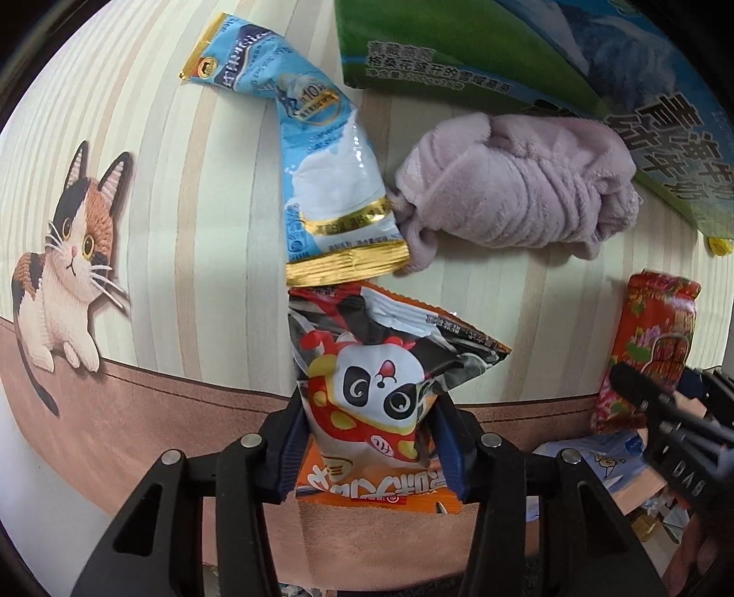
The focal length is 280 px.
Input: The striped mat at (183, 230) is how far from the camera in m?
Output: Roughly 0.120 m
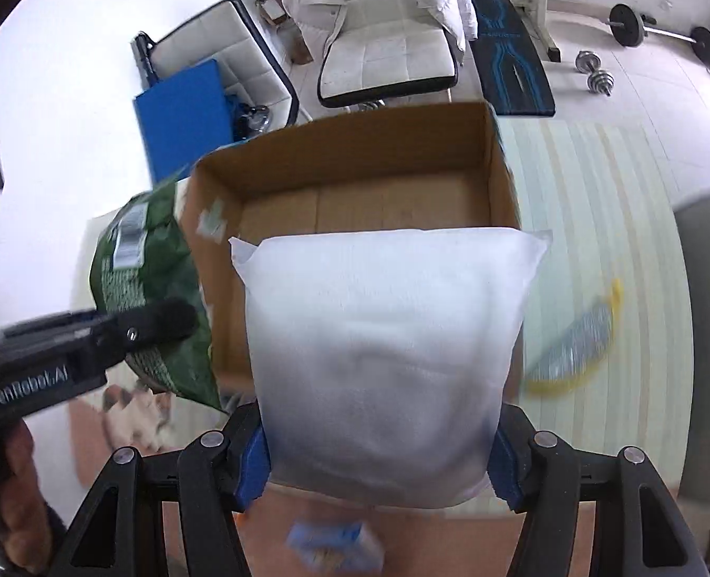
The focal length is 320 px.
Input: The plump white pillow pack at (385, 354) is how far from the camera in m?
Output: Roughly 0.075 m
